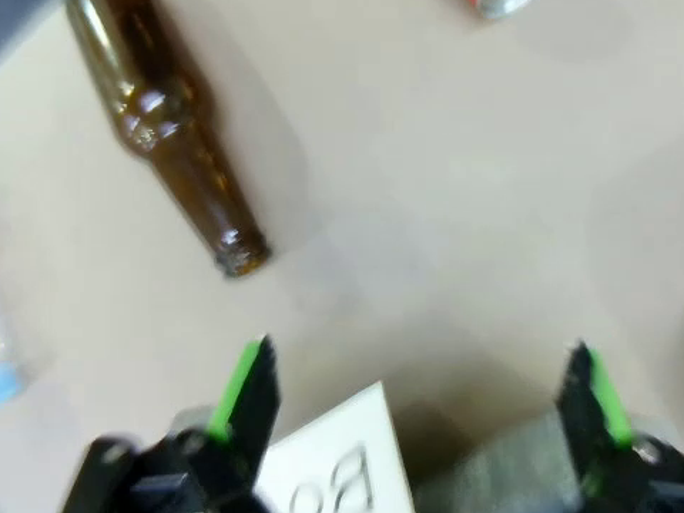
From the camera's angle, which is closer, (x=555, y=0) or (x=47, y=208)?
(x=555, y=0)

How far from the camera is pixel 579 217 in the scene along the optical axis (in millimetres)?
224

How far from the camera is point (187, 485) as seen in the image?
0.295 ft

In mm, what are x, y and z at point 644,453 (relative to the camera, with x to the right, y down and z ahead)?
(58, 40, 84)

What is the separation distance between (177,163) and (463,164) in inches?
5.25

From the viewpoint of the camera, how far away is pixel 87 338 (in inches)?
11.22

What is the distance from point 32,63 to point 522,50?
12.44 inches

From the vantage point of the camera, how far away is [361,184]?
9.72 inches

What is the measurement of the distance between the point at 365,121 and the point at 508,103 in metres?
0.070

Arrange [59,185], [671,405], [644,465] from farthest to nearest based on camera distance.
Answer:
[59,185] → [671,405] → [644,465]

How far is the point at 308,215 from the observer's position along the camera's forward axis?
0.253 m

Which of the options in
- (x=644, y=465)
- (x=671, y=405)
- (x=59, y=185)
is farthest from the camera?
(x=59, y=185)

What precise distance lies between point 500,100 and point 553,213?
6.0cm

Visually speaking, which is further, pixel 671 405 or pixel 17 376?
pixel 17 376

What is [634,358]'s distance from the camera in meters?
0.217

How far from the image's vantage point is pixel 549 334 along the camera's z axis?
22.7 centimetres

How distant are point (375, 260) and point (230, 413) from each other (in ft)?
0.486

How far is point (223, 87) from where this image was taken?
0.264 meters

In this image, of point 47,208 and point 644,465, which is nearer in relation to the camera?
point 644,465

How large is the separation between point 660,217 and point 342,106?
0.166 m

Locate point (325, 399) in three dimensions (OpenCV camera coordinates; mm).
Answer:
(-9, 72, 252)

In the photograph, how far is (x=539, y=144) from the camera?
0.746 feet

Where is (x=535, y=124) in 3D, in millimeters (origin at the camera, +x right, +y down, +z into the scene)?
(91, -62, 228)
